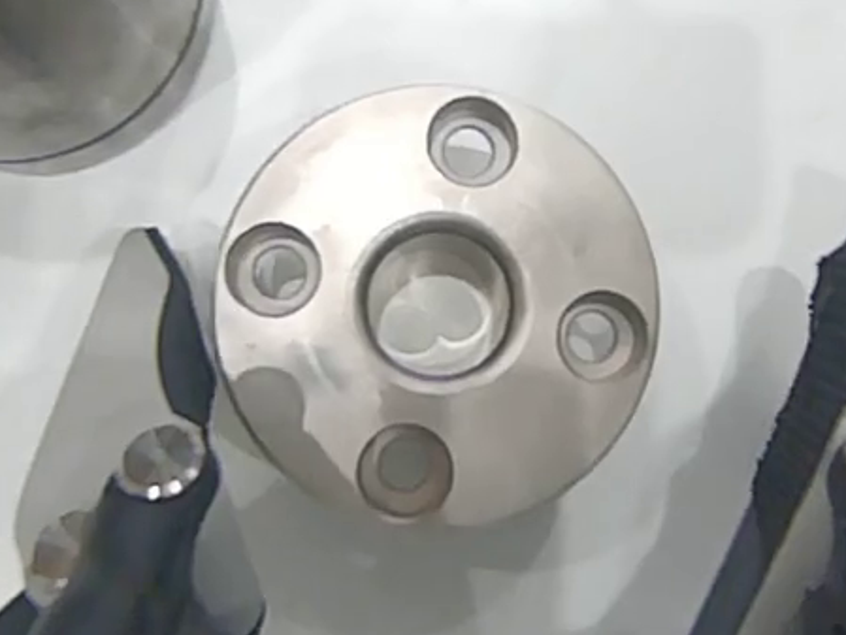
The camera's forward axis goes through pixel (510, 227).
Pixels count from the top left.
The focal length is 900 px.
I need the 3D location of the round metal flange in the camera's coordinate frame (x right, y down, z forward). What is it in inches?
-0.2, 0.3, 4.4
